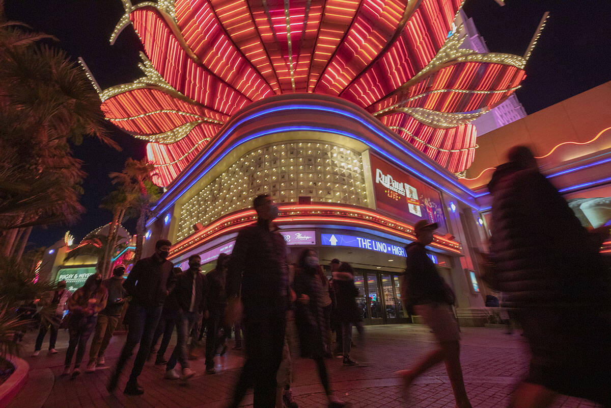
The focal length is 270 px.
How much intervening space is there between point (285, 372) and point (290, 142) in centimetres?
1102

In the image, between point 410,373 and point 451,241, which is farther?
point 451,241

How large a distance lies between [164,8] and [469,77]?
2112 cm

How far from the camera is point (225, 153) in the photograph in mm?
14047

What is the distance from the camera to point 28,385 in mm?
4227

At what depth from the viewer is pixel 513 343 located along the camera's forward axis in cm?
766

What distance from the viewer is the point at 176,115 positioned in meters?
21.6

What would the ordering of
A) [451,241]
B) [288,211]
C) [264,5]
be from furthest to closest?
[451,241], [264,5], [288,211]

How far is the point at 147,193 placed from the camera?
27.7 metres

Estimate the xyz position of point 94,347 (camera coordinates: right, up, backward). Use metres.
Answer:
(-4.09, -2.78, -5.34)

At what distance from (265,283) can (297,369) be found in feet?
12.2

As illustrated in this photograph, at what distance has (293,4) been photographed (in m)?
14.3

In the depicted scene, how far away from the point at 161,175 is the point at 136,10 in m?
12.7

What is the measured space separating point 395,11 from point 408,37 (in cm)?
164

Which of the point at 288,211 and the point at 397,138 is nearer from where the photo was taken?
the point at 288,211

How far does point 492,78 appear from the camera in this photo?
19.7 meters

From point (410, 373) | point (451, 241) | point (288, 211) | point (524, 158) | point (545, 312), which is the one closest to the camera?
point (545, 312)

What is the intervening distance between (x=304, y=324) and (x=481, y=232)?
21907 millimetres

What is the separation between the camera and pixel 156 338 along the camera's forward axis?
5906 millimetres

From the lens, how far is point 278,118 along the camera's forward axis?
12180 millimetres

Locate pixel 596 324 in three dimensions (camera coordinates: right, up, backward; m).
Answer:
(1.40, -0.58, -1.32)

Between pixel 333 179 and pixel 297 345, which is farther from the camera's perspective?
pixel 333 179

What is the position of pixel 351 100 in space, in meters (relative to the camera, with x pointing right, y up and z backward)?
(3.31, 7.52, -19.94)
